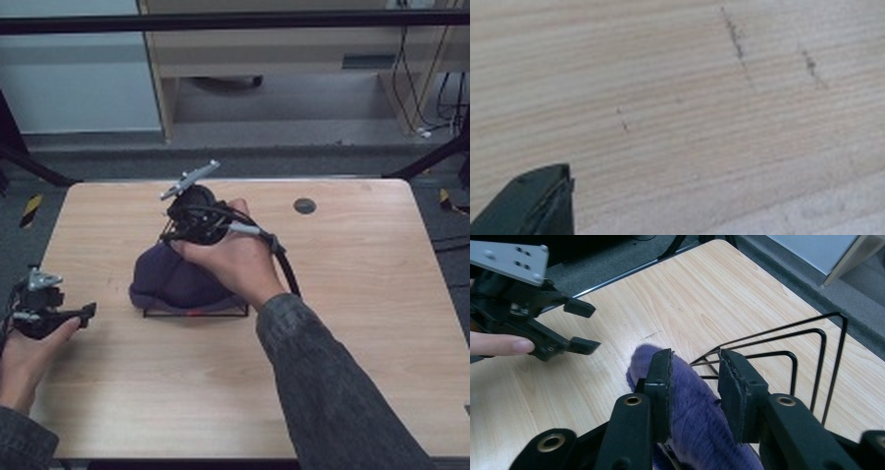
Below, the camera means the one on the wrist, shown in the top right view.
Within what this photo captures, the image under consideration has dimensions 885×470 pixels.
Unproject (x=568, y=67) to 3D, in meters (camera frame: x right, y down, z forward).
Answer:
(-0.036, -0.016, 0.173)

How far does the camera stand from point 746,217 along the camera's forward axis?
145 millimetres

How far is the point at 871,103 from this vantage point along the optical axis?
0.164m

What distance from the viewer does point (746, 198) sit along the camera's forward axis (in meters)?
0.147

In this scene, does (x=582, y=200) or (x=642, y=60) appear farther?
(x=642, y=60)

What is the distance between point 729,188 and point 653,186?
22mm

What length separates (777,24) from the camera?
0.181 meters

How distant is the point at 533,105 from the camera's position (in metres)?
0.165

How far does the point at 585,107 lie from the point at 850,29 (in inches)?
3.70

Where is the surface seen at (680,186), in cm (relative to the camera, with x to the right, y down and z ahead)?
(0.1, 2.0, 15.0)

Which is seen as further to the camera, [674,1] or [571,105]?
[674,1]

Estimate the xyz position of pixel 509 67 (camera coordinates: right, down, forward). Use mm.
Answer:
(-56, -16, 173)

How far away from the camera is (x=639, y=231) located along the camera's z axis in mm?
143

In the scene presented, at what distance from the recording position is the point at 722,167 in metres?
0.153

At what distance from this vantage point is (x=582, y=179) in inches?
5.96

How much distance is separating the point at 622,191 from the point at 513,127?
41 millimetres

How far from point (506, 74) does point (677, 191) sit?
70 millimetres

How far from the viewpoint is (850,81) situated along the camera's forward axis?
0.553ft

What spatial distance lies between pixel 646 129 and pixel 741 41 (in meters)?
0.046
